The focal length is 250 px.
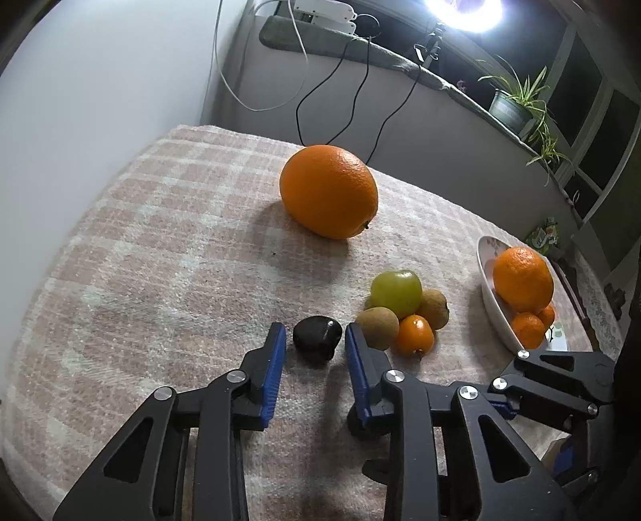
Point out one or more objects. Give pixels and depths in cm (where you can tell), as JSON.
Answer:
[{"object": "white plate", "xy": [491, 297], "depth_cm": 15.5}, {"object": "potted plant", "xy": [517, 99]}, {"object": "small orange fruit", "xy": [414, 334], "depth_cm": 12.9}, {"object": "pink checked cloth", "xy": [160, 240], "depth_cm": 13.4}, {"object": "small dark fruit", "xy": [317, 336], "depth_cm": 11.4}, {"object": "green fruit", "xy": [396, 292], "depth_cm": 14.4}]

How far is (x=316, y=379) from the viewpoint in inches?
4.44

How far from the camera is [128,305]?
10.1 cm

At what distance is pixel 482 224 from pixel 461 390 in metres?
0.376

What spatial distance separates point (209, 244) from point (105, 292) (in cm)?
7.3

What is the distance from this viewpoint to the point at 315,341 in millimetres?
114

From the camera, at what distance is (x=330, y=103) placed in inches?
17.22

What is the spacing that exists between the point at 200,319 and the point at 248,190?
119 mm

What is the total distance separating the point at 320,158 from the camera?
15.2 cm

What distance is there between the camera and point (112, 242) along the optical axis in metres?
0.119

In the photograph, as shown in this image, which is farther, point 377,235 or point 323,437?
point 377,235

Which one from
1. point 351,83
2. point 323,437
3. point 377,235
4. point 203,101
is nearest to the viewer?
point 323,437

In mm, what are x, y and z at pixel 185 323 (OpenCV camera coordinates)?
(-65, 28, 109)

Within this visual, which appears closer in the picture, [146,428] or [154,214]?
[146,428]

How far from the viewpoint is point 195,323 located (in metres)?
0.111

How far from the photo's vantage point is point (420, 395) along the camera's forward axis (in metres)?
0.067

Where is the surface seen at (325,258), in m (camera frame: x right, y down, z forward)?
(0.006, -0.005, 0.170)

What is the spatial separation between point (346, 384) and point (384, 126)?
55.0 cm
